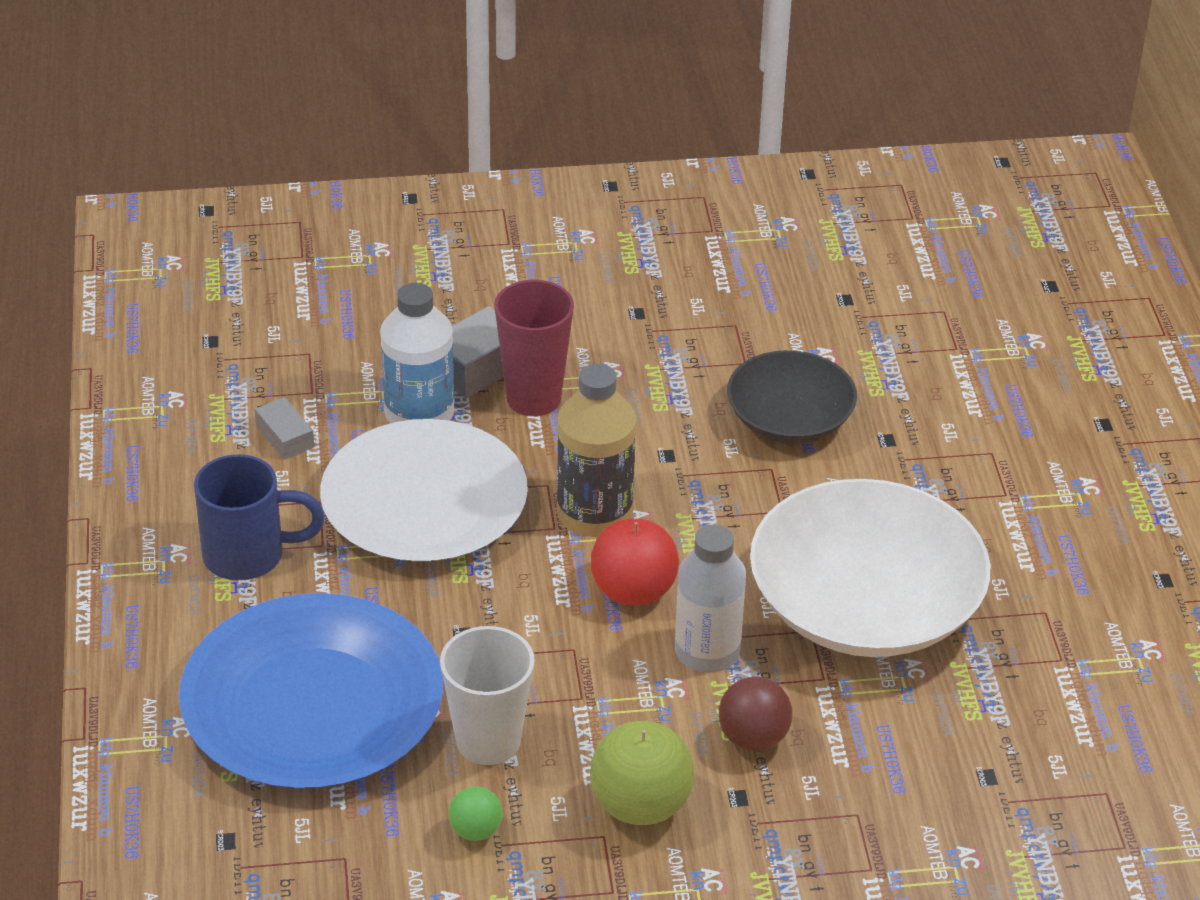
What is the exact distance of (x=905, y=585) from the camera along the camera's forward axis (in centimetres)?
225.4

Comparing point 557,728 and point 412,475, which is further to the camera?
point 412,475

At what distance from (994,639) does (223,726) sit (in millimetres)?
615

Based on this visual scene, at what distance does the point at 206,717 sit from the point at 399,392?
373 millimetres

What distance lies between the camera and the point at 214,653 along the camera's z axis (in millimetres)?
2167

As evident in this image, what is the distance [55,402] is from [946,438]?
1413 millimetres

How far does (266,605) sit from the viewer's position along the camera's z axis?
2.20 metres

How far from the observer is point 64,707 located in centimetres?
214.6

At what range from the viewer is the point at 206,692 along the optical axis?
2.14 meters

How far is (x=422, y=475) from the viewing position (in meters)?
2.34

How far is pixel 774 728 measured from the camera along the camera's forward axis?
2.09 m

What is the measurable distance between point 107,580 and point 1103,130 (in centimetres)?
204.6

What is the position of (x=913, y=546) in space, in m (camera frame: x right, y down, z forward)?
(0.257, 0.079, 2.270)

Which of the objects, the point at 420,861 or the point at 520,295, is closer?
the point at 420,861

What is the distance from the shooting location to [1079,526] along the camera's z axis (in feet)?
7.59

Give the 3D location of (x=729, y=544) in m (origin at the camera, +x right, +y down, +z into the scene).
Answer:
(0.099, 0.072, 2.116)

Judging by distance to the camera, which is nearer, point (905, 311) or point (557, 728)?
point (557, 728)
